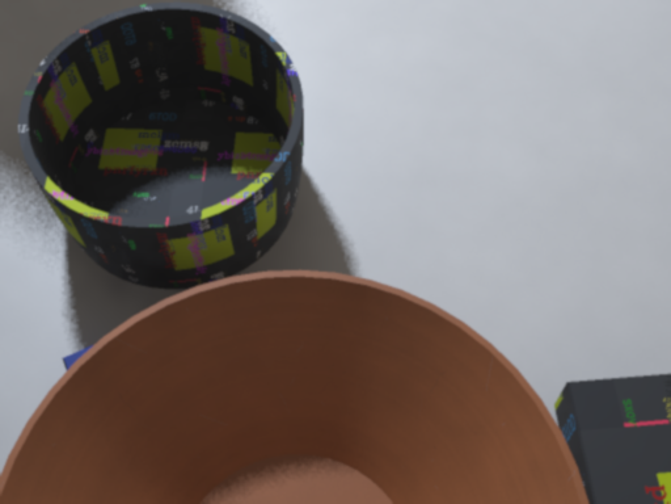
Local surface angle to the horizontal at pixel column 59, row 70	89°
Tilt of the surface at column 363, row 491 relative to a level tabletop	0°
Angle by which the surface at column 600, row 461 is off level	0°
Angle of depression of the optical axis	60°
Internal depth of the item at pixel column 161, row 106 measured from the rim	0.06 meters
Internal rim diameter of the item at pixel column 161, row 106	0.11 meters
